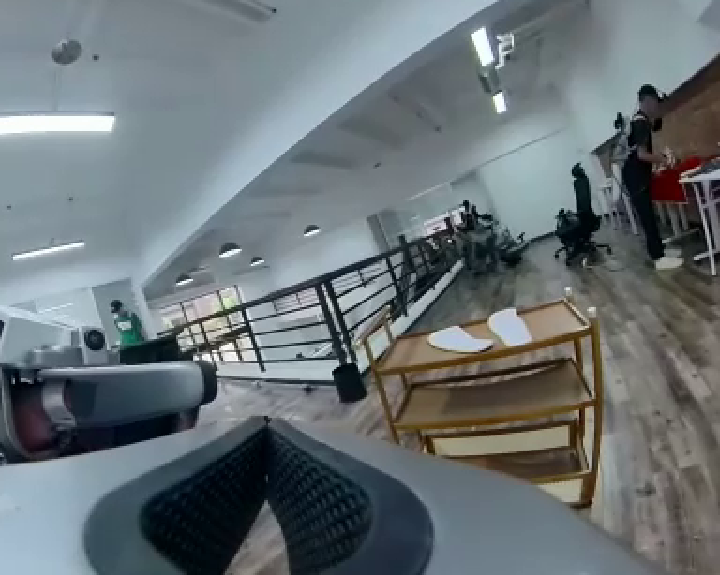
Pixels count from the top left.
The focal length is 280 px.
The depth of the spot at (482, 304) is 3.62 m.
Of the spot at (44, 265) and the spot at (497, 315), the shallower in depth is the spot at (497, 315).
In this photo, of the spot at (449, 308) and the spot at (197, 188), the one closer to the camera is the spot at (197, 188).
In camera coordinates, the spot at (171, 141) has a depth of 3.04 m.
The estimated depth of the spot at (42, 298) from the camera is 2.96 m.
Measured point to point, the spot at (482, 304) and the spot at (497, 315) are 2.83 m apart.
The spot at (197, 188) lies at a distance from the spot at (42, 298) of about 3.83 m.
